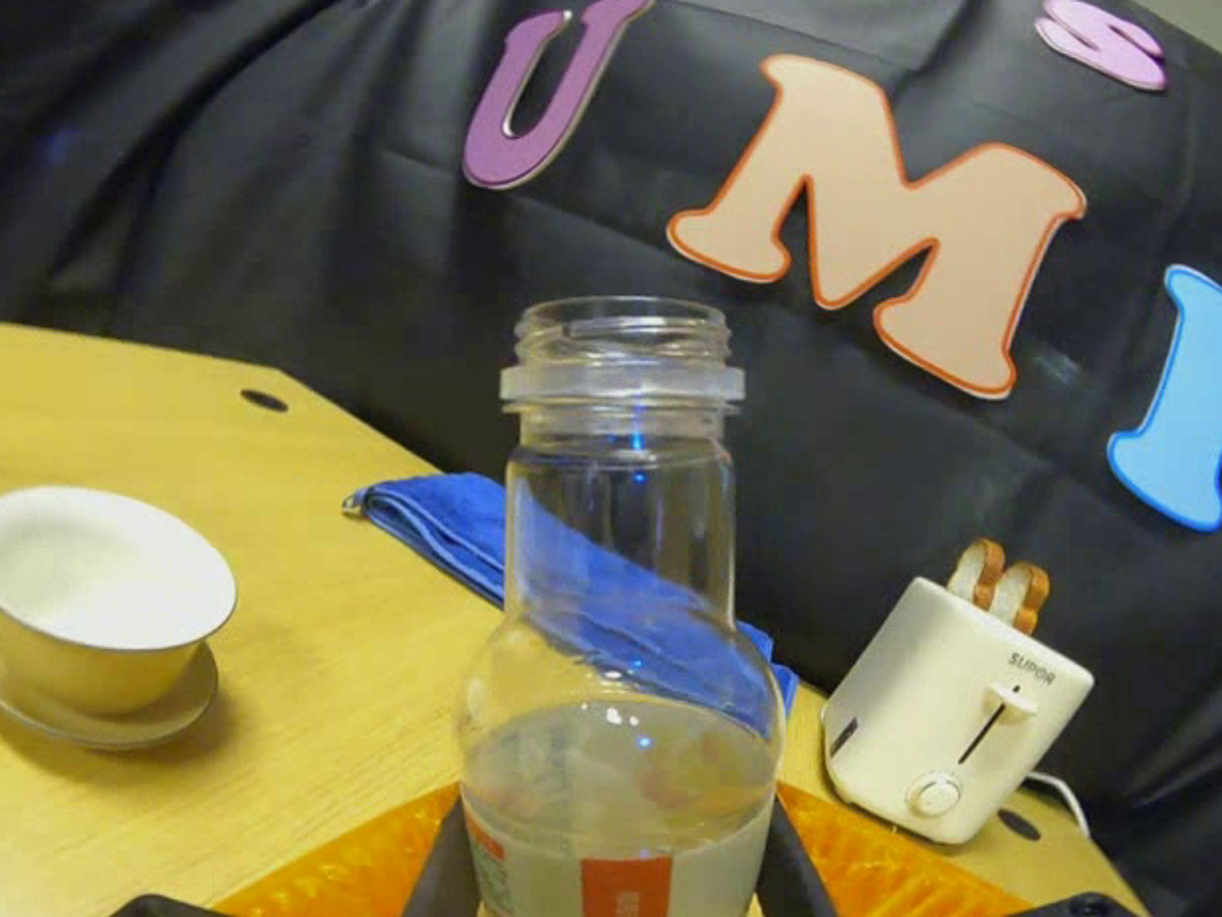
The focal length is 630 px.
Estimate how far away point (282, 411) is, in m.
0.658
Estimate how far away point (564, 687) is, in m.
0.097
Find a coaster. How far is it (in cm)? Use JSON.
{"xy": [189, 701], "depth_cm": 17.3}
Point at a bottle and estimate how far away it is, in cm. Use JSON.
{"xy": [619, 705], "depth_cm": 9.6}
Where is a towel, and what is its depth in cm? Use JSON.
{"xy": [435, 513], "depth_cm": 50.9}
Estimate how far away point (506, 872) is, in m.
0.097
